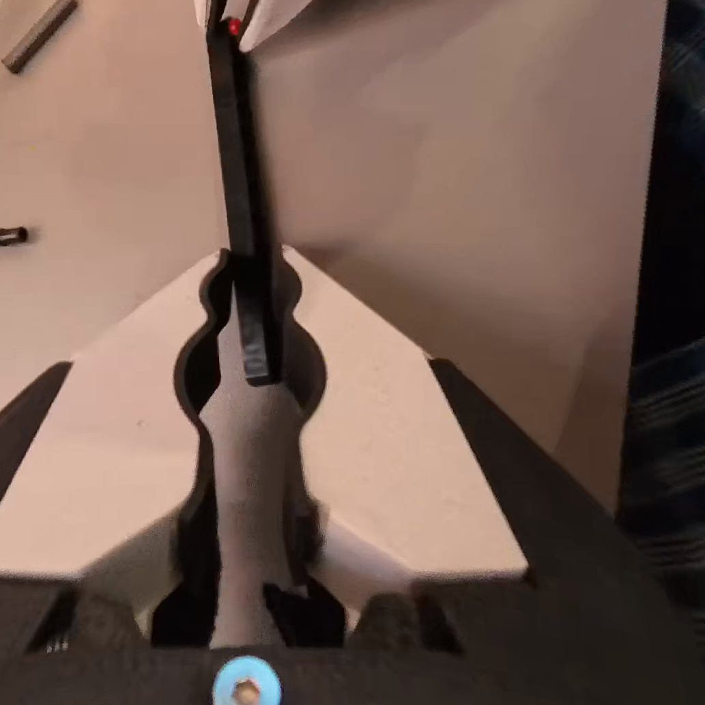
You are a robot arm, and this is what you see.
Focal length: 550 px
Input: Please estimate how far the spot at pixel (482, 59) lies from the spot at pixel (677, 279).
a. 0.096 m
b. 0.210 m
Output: a.
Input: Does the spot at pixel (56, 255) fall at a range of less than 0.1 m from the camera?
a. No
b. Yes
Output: a.
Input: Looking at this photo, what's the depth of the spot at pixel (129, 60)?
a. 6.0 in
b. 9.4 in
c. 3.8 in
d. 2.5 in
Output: a.
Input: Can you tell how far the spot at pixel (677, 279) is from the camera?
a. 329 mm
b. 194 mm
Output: b.
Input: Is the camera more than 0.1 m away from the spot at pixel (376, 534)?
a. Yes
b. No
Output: b.
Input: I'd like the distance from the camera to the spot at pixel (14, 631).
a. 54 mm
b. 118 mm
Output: a.
